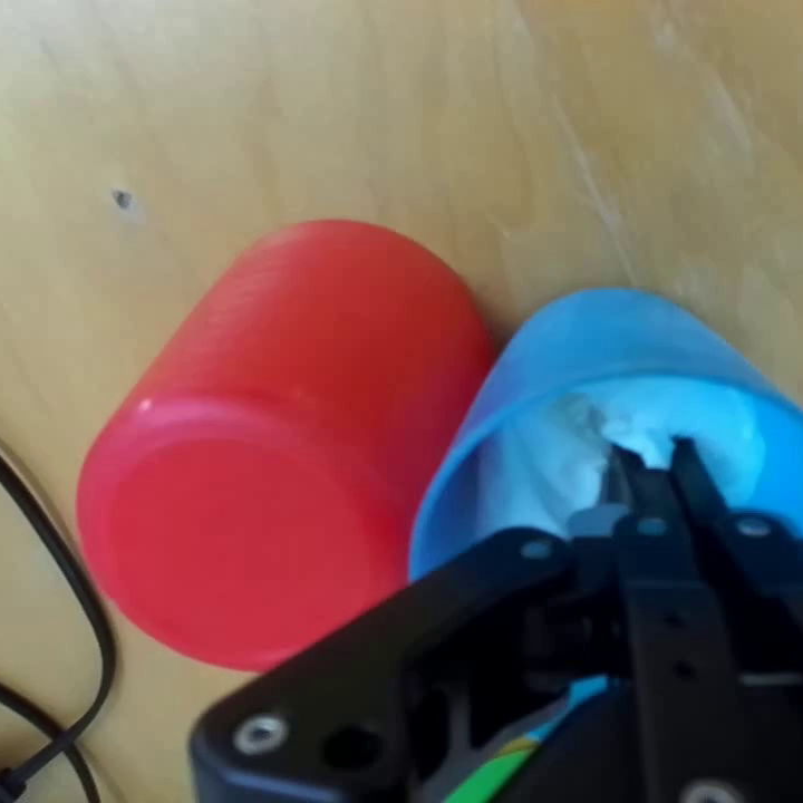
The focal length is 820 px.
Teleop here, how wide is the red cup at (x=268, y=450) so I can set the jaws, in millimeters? I'd say 54 millimeters.
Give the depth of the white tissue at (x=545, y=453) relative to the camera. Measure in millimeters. It's 171 millimeters away.
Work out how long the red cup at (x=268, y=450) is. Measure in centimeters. 9.9 centimeters, roughly.
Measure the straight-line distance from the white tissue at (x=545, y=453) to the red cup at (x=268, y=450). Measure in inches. Roughly 2.5 inches.
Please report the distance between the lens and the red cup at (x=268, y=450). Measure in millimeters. Looks like 126 millimeters.
